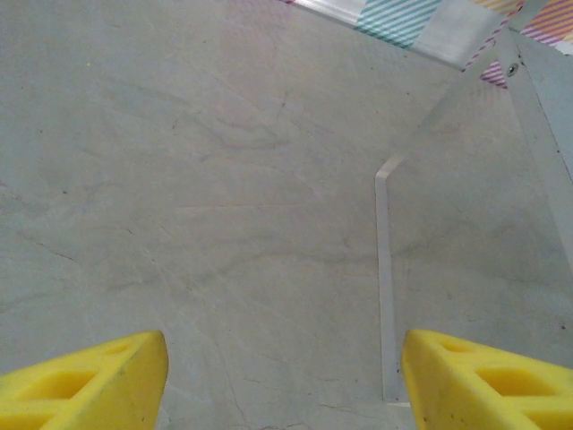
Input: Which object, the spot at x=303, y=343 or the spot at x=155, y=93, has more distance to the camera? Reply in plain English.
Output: The spot at x=155, y=93 is deeper.
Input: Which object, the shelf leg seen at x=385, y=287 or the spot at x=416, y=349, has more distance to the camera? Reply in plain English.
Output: The shelf leg seen at x=385, y=287 is deeper.
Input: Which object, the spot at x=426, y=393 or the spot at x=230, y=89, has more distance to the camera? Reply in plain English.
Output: The spot at x=230, y=89 is deeper.
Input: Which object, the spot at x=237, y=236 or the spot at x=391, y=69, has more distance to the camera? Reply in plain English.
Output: The spot at x=391, y=69 is deeper.
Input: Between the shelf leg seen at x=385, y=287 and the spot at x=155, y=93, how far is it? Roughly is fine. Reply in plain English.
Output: Estimated: 265 mm.
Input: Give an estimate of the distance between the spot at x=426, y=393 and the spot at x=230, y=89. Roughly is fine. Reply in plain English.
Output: The distance is about 329 mm.
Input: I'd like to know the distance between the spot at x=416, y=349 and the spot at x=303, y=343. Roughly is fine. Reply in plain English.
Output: approx 176 mm
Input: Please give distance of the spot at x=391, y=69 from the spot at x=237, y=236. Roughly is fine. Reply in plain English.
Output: Straight line: 324 mm.
